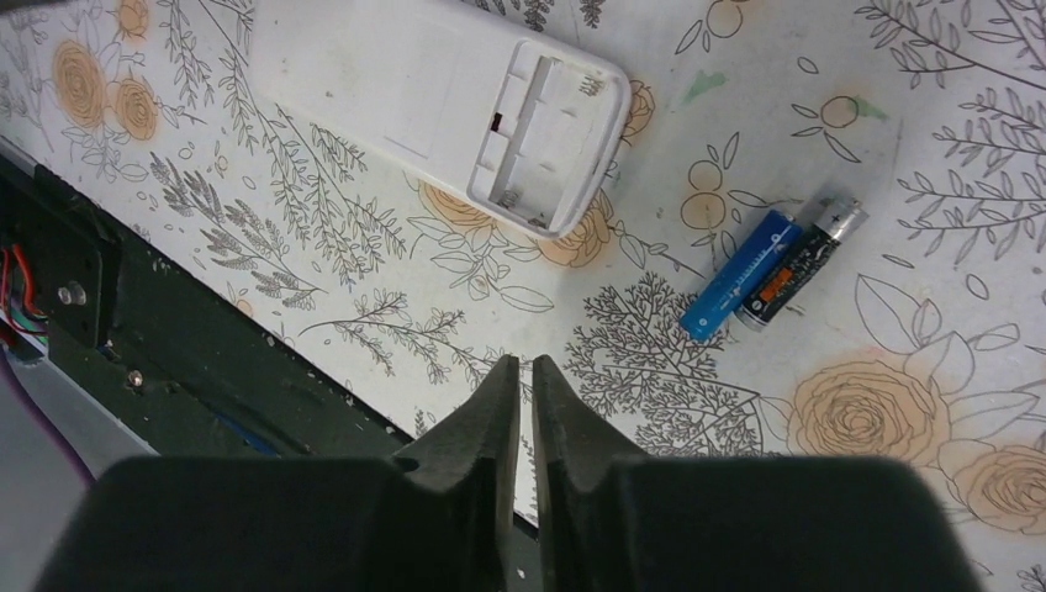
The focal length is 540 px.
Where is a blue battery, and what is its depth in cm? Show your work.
Position in the image: (778, 231)
Opposite edges: (691, 336), (790, 217)
Apparent size = √((790 − 691)² + (336 − 217)²) = 155 px
Real size ≈ 4.2 cm
Distance = focal length × real size ÷ apparent size = 540 × 4.2 ÷ 155 = 14.6 cm
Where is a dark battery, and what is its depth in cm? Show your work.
Position in the image: (844, 216)
Opposite edges: (744, 324), (858, 202)
Apparent size = √((858 − 744)² + (324 − 202)²) = 167 px
Real size ≈ 4.2 cm
Distance = focal length × real size ÷ apparent size = 540 × 4.2 ÷ 167 = 13.6 cm
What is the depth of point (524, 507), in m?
0.214
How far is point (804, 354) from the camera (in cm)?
15.7
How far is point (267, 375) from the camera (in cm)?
25.4
